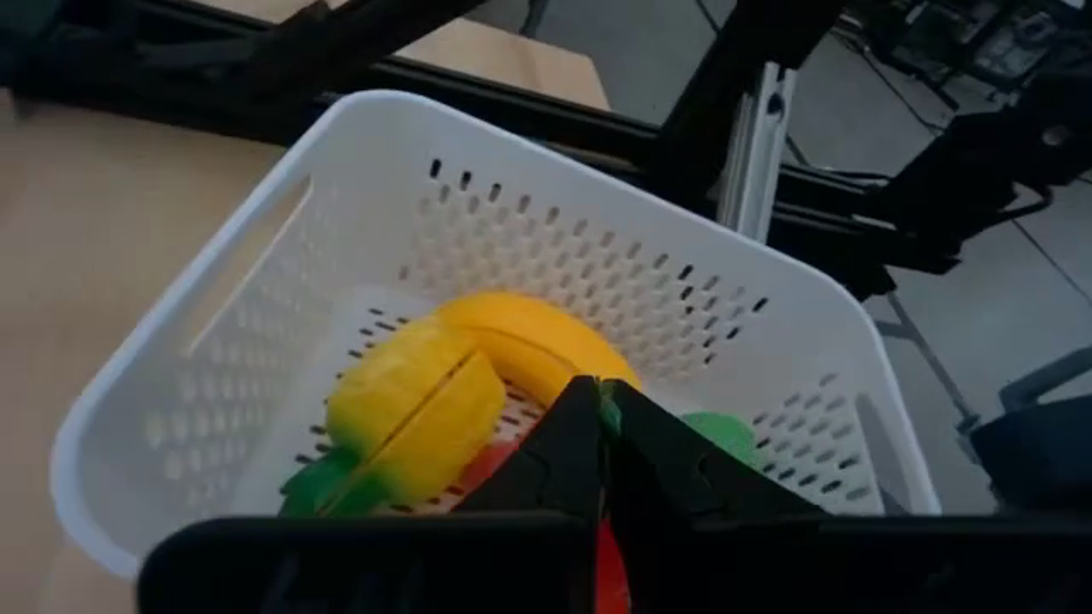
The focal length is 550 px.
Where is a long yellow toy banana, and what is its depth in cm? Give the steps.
Position in the image: (543, 348)
Endpoints: (514, 383), (562, 313)
Span in the image = sqrt((562 - 514)**2 + (383 - 313)**2) = 85 px
Actual span ~ 3.3 cm
Depth = focal length * actual span / span in the image = 550 * 3.3 / 85 = 21.4 cm
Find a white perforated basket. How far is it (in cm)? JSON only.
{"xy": [446, 212], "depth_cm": 20.7}
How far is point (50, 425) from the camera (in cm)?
16.3
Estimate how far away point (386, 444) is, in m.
0.159
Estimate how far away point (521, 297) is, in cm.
21.6
